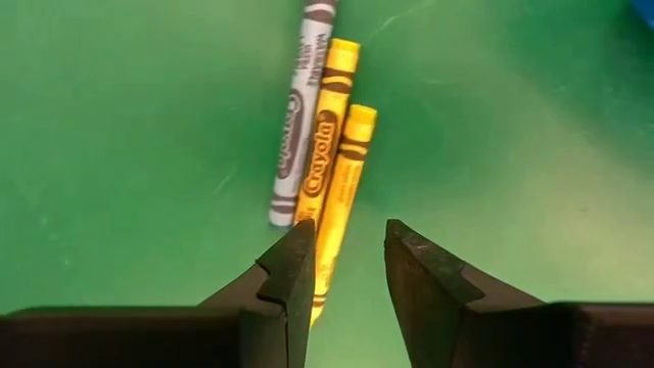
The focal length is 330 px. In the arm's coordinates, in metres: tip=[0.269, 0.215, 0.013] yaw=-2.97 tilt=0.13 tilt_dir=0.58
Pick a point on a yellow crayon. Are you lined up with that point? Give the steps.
Yellow crayon: at (360, 126)
Where the gripper would land: (358, 215)
Gap right in the image ≈ -0.001 m
Gap up in the image ≈ 0.035 m
Image right, in the arm's axes = (cos(yaw), sin(yaw)) = (cos(-2.97), sin(-2.97)) = (-0.985, -0.171)
Image up, in the arm's axes = (-sin(yaw), cos(yaw)) = (0.171, -0.985)
Move = gap right * image right + gap up * image up = -0.001 * (-0.985, -0.171) + 0.035 * (0.171, -0.985) = (0.007, -0.034) m
Target = tip + move = (0.269, 0.215) + (0.007, -0.034) = (0.276, 0.181) m
Distance to move = sqrt(0.007^2 + (-0.034)^2) = 0.035 m
Lined up (within 0.02 m)? 0.035 >= 0.02, so no
